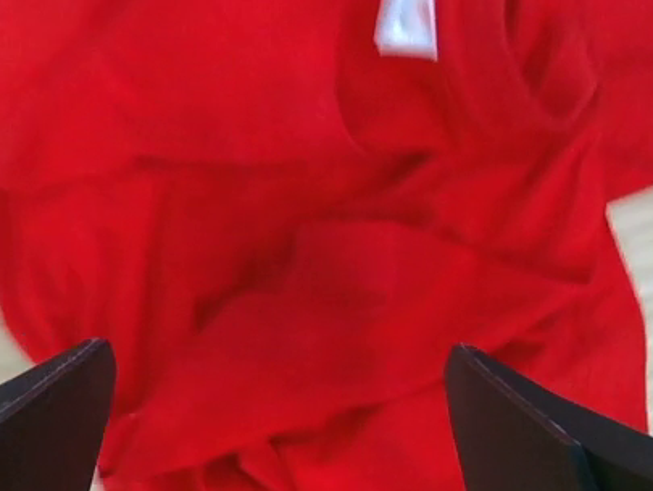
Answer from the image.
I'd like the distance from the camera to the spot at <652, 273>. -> 26.7 centimeters
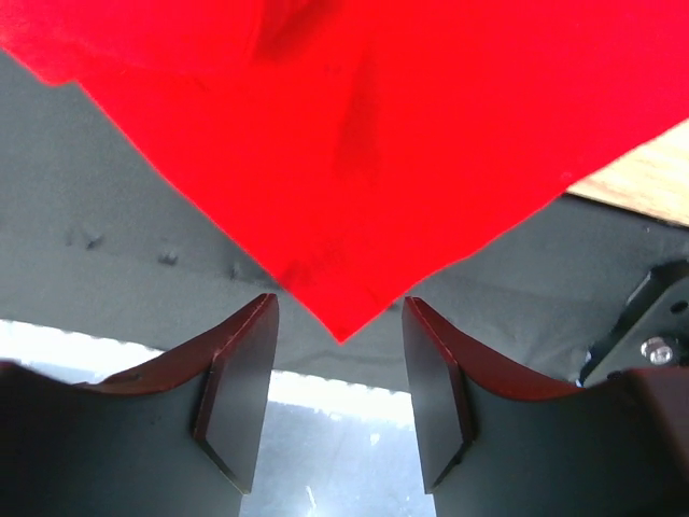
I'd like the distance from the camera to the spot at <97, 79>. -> 11.8 centimeters
